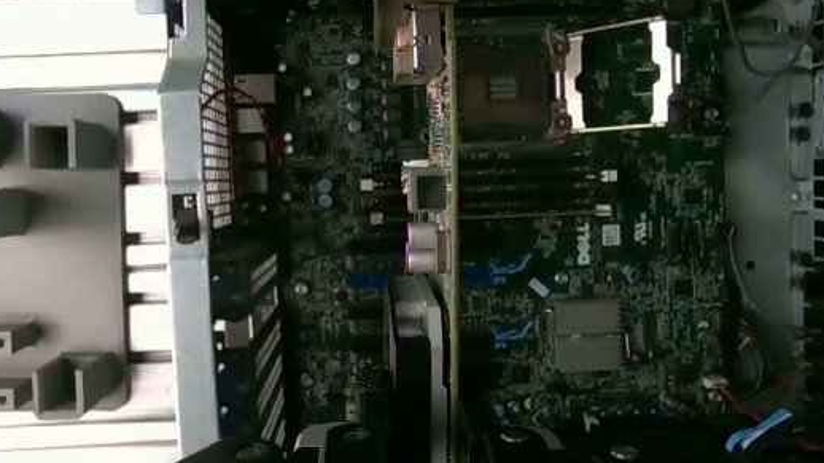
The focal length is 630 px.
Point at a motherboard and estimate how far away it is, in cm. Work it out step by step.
Location: (584, 108)
Edges: (275, 189), (722, 184)
Apparent span = sqrt((722 - 275)^2 + (189 - 184)^2) = 447 px
Physical span: about 28.5 cm
Distance = focal length * physical span / apparent span = 630 * 28.5 / 447 = 40.2 cm
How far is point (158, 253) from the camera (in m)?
0.411
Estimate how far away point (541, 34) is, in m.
0.391
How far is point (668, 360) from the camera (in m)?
0.403
